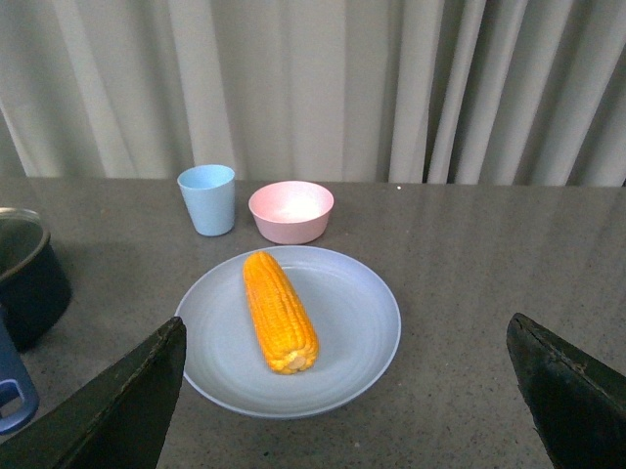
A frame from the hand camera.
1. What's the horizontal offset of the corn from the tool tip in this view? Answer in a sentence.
My estimate is 3.3 cm to the left.
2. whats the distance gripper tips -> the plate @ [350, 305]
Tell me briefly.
About 33.7 cm.
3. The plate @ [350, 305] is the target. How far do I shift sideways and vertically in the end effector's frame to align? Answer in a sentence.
Move 3.2 cm to the right and 21.0 cm down.
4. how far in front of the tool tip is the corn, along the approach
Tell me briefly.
Roughly 18.3 cm ahead of the tips.
